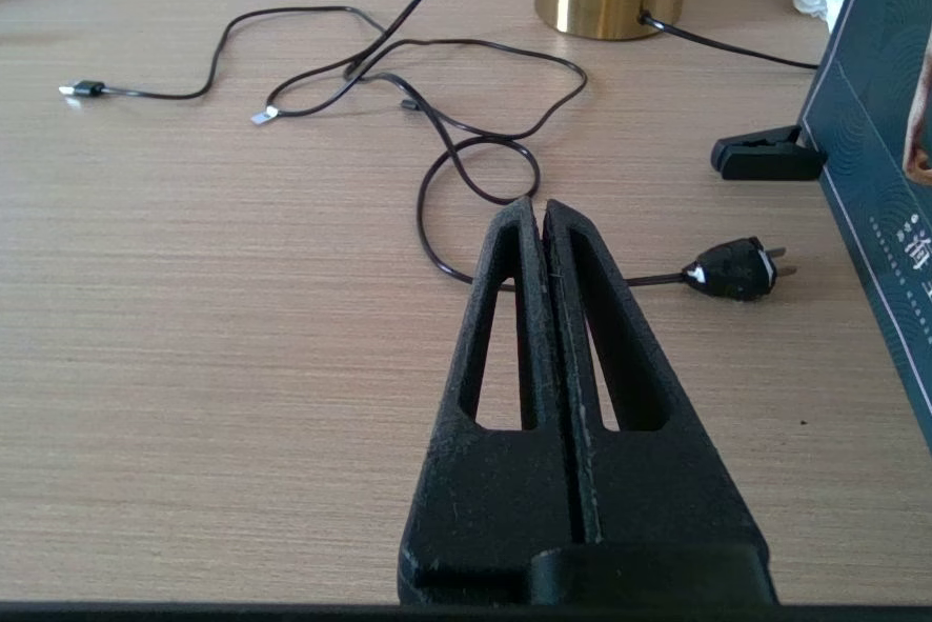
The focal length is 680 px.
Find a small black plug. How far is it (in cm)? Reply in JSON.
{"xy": [734, 273], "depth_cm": 33.7}
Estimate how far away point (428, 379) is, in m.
0.320
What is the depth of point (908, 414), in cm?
30.7
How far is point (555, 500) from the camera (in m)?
0.071
